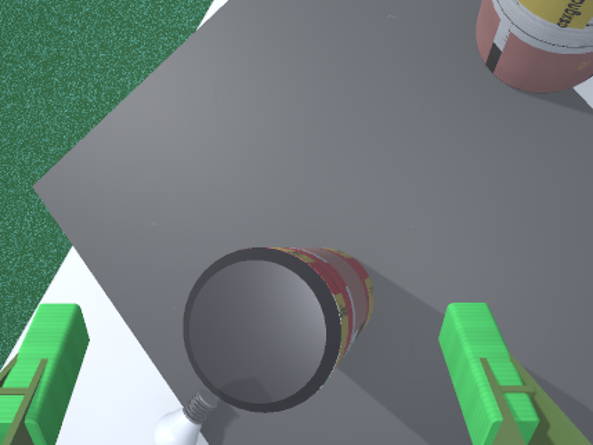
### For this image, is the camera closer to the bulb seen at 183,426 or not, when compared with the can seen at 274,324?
no

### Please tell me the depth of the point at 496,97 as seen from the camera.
290mm

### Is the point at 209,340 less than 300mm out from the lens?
yes

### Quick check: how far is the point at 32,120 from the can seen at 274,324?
1173mm

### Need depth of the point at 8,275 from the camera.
1169mm

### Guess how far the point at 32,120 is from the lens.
1173mm

